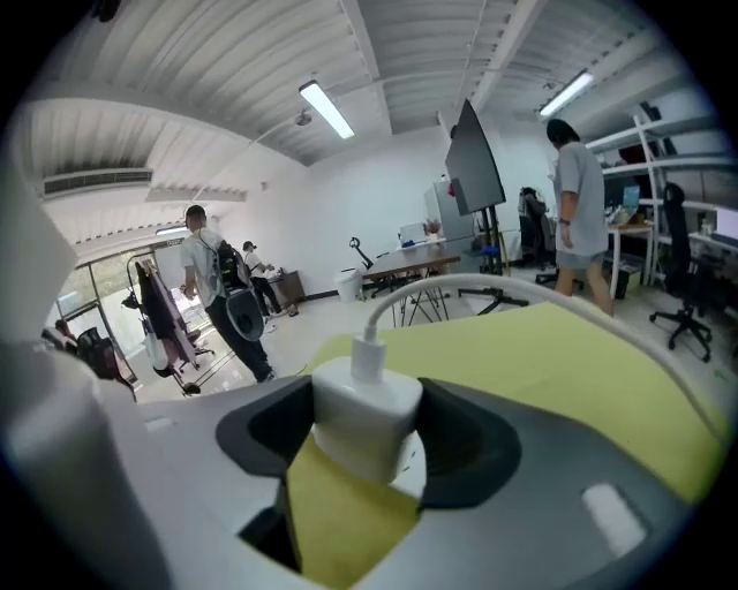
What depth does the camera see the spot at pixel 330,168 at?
About 285.8 centimeters

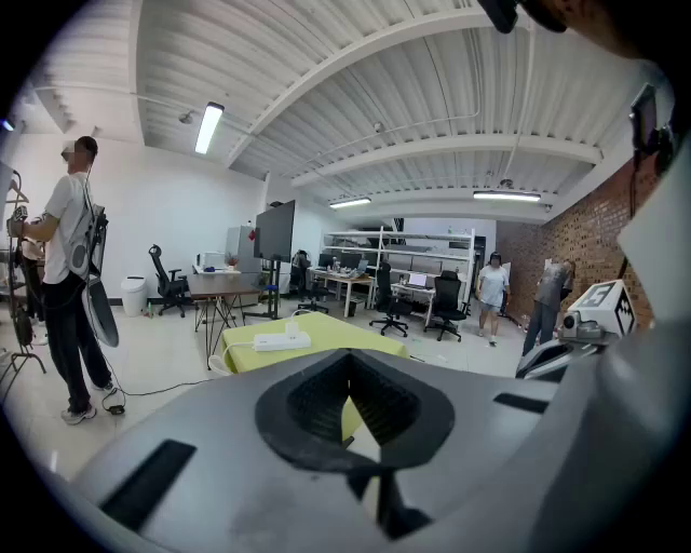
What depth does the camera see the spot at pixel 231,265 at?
About 217.3 centimeters

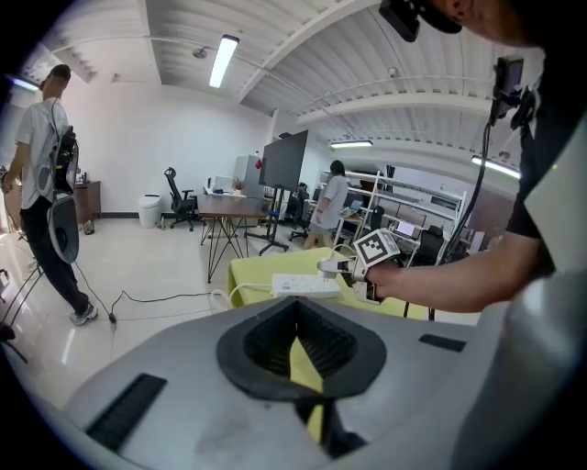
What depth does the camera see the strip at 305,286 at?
About 40.6 centimeters

